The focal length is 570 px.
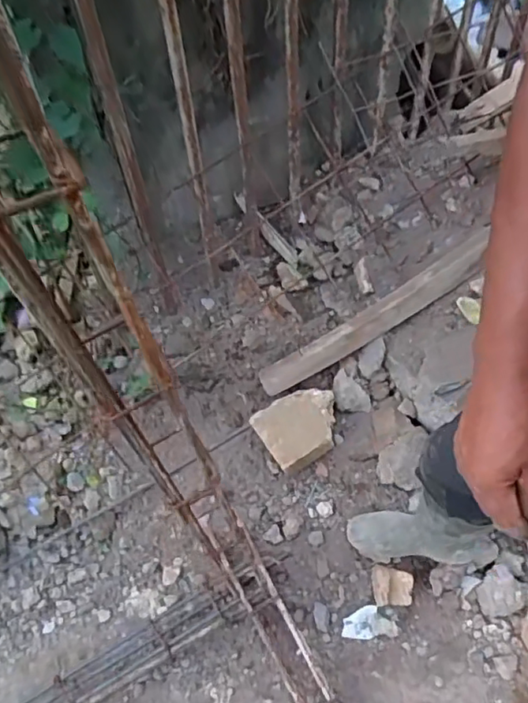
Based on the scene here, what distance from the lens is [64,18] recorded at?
3.399 ft

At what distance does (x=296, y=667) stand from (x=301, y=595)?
0.460 feet

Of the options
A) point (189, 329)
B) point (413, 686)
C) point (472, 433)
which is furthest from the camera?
point (189, 329)

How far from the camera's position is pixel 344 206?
1.504 meters

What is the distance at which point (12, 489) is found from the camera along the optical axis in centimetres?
125.7

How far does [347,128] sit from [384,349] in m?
0.589

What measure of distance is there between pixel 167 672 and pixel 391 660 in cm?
45.1

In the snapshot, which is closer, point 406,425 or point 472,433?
point 472,433

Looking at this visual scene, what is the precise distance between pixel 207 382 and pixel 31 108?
43.67 inches

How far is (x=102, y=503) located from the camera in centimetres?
129.3

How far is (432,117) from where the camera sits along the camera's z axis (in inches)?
62.51

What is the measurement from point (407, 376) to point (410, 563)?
0.420 meters

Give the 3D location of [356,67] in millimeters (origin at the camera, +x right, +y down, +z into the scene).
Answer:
(203, -602, 1314)

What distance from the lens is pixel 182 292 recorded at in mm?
1438

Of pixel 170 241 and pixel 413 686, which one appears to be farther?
pixel 170 241

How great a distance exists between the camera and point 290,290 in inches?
56.12

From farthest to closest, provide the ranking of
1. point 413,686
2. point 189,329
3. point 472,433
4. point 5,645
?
point 189,329 > point 5,645 > point 413,686 > point 472,433

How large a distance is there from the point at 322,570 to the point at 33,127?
1060 mm

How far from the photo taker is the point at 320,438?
4.108 ft

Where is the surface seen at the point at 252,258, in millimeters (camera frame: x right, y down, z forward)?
(-24, -226, 1493)

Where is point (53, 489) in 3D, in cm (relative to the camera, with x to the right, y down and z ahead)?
(-47.5, 31.8, 129.1)

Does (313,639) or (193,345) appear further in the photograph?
(193,345)

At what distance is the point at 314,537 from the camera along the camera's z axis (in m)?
1.211
